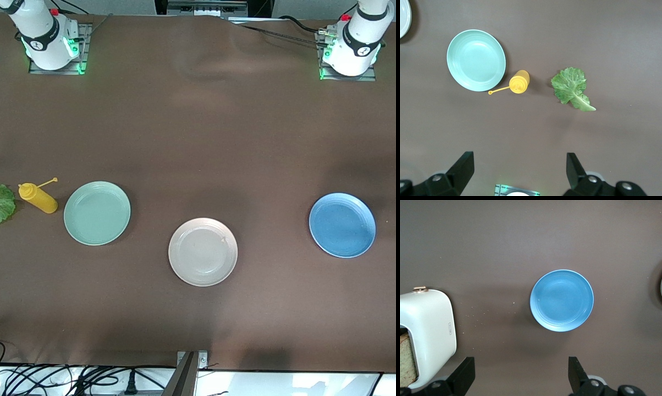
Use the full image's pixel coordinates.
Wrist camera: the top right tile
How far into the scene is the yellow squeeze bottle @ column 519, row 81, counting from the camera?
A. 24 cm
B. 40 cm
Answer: B
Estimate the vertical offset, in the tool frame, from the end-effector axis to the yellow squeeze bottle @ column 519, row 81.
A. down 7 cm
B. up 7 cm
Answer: B
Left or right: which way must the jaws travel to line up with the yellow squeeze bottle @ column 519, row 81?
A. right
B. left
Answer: B
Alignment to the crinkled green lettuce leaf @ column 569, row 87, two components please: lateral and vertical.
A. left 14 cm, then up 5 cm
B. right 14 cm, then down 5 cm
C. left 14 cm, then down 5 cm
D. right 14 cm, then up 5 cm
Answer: D
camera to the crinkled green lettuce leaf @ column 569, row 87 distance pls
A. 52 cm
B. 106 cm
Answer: A
